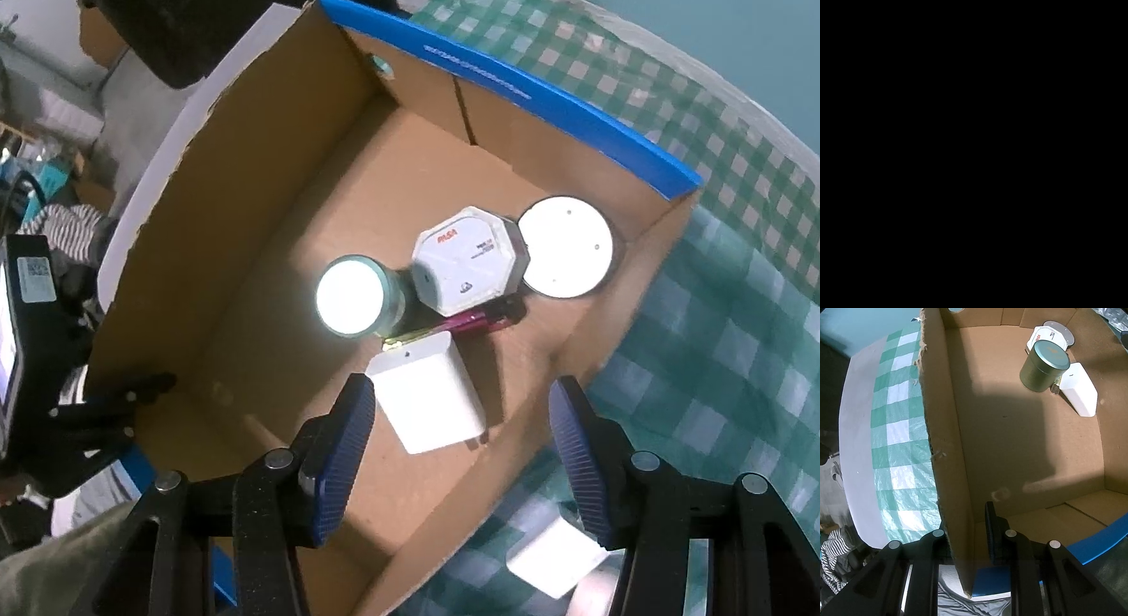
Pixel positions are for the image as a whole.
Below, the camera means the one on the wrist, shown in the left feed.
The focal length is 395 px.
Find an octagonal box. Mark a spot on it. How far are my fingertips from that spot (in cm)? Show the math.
Where the fingertips would meet: pixel (463, 393), depth ≈ 12.9 cm
Octagonal box: pixel (468, 268), depth ≈ 21.7 cm
Ahead = object depth - fingertip depth = 21.7 - 12.9 = 8.8 cm
Right of the fingertips ≈ 0.3 cm
Down from the fingertips ≈ -4.5 cm
Straight-line distance = sqrt(ahead^2 + right^2 + down^2) = sqrt(8.8^2 + 0.3^2 + (-4.5)^2) = 9.9 cm
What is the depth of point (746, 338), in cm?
22.1
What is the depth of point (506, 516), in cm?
23.0
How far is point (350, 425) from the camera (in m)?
0.09
